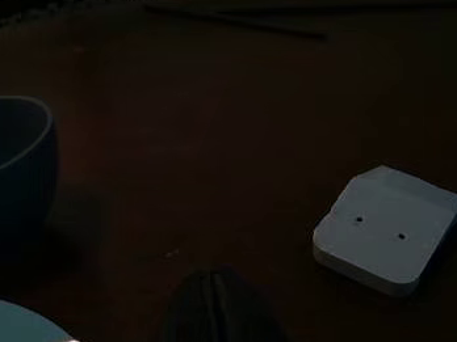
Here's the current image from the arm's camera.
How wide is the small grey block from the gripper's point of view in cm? 5
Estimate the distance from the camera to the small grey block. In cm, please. 23
